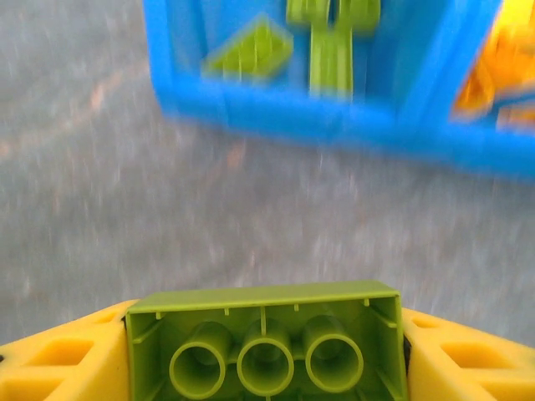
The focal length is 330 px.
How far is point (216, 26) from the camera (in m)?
0.256
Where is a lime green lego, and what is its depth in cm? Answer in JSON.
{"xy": [311, 342], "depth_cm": 7.8}
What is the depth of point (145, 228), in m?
0.217
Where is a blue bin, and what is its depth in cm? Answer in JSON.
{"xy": [411, 68], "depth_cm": 17.7}
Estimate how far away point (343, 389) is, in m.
0.076
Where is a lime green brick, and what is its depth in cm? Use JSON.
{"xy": [307, 12], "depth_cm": 25.7}
